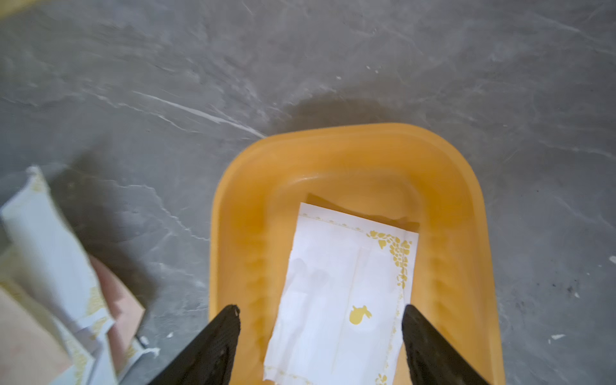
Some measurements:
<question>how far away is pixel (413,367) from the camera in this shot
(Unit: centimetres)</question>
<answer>8.4 centimetres</answer>
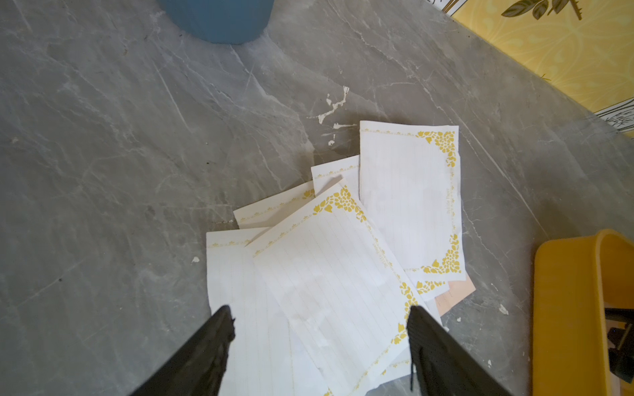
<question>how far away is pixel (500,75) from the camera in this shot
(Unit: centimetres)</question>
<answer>37.1 centimetres</answer>
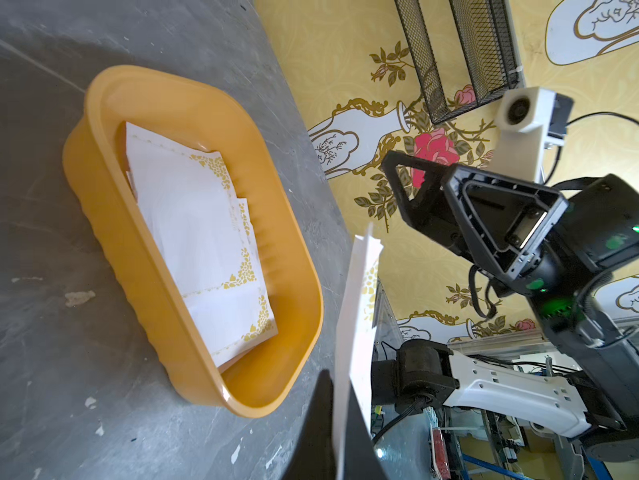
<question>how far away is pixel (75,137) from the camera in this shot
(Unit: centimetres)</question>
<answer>16.0 centimetres</answer>
